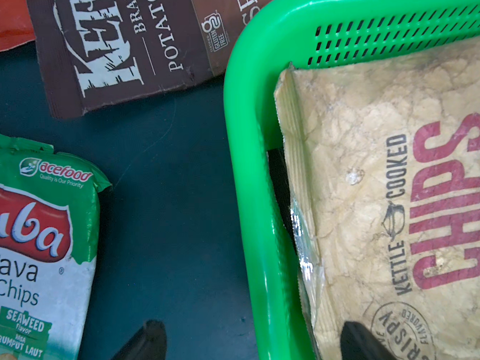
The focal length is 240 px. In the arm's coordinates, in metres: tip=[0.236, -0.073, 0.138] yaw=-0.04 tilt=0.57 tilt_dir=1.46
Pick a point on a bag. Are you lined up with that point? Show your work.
Bag: at (443, 148)
Spot straight below the gripper: (250, 305)
Offset right in the image ≈ 0.122 m
Offset up in the image ≈ 0.086 m
Image right, in the arm's axes = (cos(yaw), sin(yaw)) = (cos(-0.04), sin(-0.04)) = (0.999, -0.040)
Image up, in the arm's axes = (-sin(yaw), cos(yaw)) = (0.040, 0.999)
Move = offset right × image right + offset up × image up = 0.122 × (0.999, -0.040) + 0.086 × (0.040, 0.999) = (0.125, 0.081) m
New position = tip + move = (0.236, -0.073) + (0.125, 0.081) = (0.361, 0.008) m
Length of the move = √(0.125² + 0.081²) = 0.149 m
Lined up (within 0.02 m)? 0.149 ≥ 0.02, so no
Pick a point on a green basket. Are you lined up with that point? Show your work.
Green basket: at (318, 28)
Spot straight below the gripper: (250, 305)
Offset right in the image ≈ 0.046 m
Offset up in the image ≈ 0.164 m
Image right, in the arm's axes = (cos(yaw), sin(yaw)) = (cos(-0.04), sin(-0.04)) = (0.999, -0.040)
Image up, in the arm's axes = (-sin(yaw), cos(yaw)) = (0.040, 0.999)
Move = offset right × image right + offset up × image up = 0.046 × (0.999, -0.040) + 0.164 × (0.040, 0.999) = (0.053, 0.162) m
New position = tip + move = (0.236, -0.073) + (0.053, 0.162) = (0.289, 0.089) m
Length of the move = √(0.053² + 0.162²) = 0.170 m
Lined up (within 0.02 m)? 0.170 ≥ 0.02, so no
